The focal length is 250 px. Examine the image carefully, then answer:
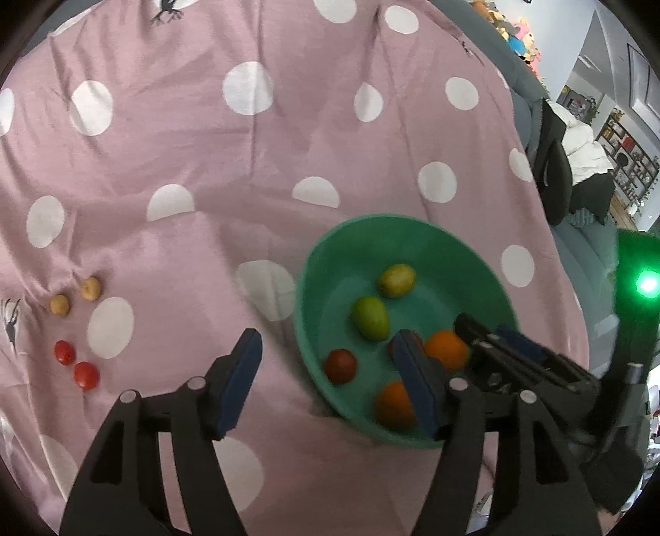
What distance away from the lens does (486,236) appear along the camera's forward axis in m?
0.35

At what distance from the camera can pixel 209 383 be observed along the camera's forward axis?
0.07 meters

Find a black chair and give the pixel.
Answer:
[553, 173]

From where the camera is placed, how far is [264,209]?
310 millimetres

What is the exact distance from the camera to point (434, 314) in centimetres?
26.5

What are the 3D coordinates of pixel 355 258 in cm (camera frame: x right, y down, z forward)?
(2.5, -1.1, 25.7)

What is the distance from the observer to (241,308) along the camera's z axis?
0.20 meters

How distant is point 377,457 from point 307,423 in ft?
0.19

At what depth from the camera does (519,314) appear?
31.0 cm

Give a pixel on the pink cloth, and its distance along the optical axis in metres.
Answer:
(248, 144), 0.289 metres

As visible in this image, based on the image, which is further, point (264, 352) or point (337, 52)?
point (337, 52)

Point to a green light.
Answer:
(648, 285)

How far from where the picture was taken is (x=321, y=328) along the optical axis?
0.742ft

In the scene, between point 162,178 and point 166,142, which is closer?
point 166,142

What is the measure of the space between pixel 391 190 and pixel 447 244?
0.17 meters

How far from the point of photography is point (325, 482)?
0.13 metres

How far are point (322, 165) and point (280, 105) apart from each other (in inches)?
4.52

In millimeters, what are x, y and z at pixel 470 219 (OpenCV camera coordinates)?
(223, -80, 355)

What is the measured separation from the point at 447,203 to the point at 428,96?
0.629ft

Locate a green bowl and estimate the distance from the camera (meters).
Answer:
(371, 219), 0.227 meters

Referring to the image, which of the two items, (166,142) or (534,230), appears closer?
(166,142)
